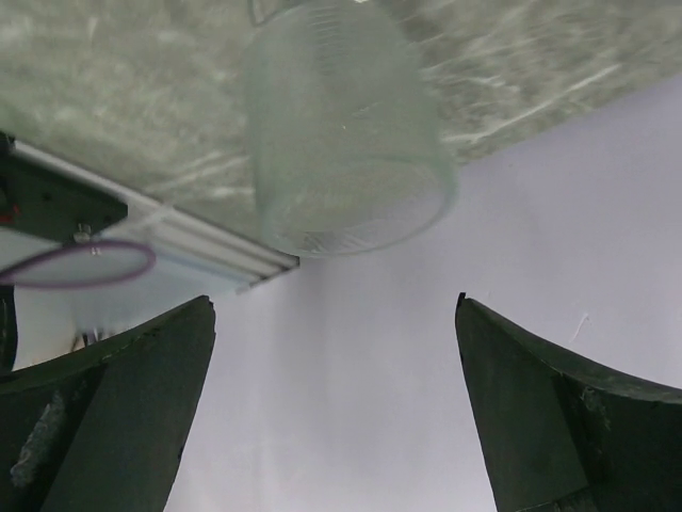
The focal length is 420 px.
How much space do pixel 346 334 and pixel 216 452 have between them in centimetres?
20.4

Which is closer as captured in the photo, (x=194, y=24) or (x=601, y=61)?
(x=194, y=24)

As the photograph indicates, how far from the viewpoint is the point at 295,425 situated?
41.2 centimetres

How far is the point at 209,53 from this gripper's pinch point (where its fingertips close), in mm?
142

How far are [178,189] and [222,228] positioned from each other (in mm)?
68

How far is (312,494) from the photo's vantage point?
0.386 m

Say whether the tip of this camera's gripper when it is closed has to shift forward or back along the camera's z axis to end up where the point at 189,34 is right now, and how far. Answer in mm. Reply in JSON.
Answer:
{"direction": "forward", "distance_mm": 43}

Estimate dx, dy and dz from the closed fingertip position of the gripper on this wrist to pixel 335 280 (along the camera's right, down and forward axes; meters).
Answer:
(-0.009, 0.008, 0.278)

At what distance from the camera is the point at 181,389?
0.119 m

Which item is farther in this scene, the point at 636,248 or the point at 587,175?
the point at 587,175

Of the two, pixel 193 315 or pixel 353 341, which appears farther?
pixel 353 341

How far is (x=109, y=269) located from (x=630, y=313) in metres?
0.426

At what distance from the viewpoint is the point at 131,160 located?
0.261 m

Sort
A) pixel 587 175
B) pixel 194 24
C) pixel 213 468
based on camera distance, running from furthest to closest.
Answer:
pixel 213 468 → pixel 587 175 → pixel 194 24

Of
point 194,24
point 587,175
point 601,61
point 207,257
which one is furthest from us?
point 207,257

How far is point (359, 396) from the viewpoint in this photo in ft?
1.265

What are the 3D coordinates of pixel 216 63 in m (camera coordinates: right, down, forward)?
(-0.066, -0.095, 0.209)

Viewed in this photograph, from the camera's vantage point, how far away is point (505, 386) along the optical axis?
3.94 inches

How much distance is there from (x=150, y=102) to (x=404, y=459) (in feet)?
1.060

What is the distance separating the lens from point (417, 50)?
0.225 metres

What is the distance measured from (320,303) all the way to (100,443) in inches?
13.71

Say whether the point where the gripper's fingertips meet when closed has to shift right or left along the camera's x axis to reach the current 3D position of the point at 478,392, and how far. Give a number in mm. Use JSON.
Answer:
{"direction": "right", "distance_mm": 43}

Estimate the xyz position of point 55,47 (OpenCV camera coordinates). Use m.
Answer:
(-0.131, -0.092, 0.185)

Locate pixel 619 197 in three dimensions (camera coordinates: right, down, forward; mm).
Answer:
(208, -43, 318)

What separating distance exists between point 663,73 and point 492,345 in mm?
287

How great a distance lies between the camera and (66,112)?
0.716 feet

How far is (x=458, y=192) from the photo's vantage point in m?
0.375
